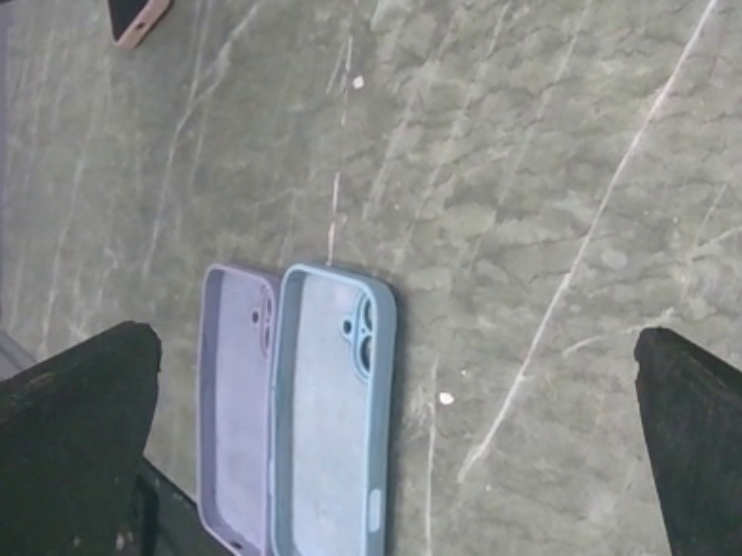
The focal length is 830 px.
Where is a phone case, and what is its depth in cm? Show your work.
Pixel: (240, 289)
Edges: (230, 548), (239, 267)
Apparent span = √((239 − 230)² + (548 − 267)²) = 281 px
Real span ≈ 15.5 cm
Distance from the camera = focal length × real span ÷ apparent span = 830 × 15.5 ÷ 281 = 45.8 cm
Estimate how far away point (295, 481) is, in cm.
40.7
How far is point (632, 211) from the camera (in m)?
0.26
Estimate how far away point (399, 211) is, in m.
0.35
